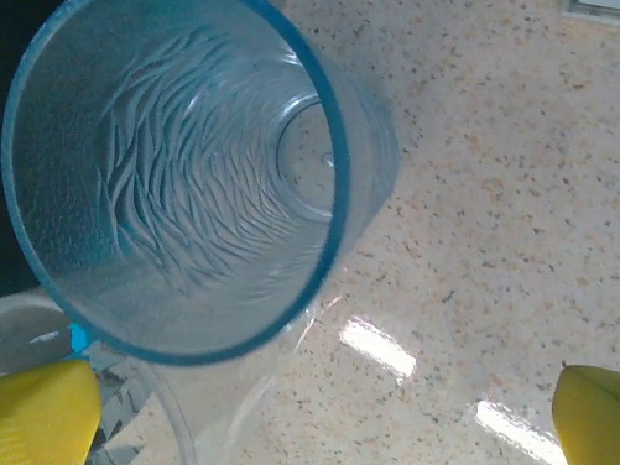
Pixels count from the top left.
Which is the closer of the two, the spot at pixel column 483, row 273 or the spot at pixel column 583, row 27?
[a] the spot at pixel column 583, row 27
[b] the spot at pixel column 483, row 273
a

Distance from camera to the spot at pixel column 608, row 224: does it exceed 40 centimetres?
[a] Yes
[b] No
b

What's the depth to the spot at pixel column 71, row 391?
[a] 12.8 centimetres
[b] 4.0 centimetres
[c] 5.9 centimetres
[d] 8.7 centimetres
d

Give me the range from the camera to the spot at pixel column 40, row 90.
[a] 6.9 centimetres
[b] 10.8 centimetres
b

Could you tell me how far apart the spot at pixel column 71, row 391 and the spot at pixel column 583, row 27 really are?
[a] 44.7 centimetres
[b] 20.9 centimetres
b

